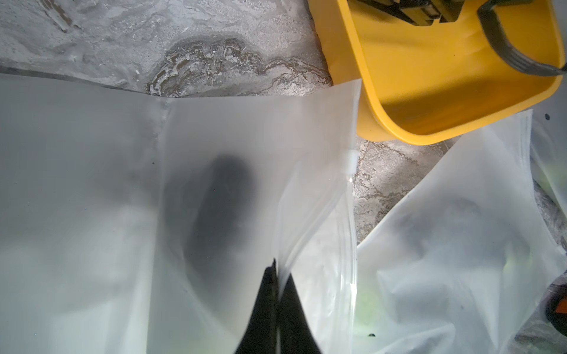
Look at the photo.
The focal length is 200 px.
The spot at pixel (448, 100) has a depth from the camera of 25.5 cm.
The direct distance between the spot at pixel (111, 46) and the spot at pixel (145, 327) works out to 23.8 cm.
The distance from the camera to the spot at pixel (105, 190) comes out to 17.4 cm.
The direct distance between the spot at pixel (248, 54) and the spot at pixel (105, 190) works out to 18.1 cm.
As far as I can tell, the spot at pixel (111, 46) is 18.2 cm from the camera.
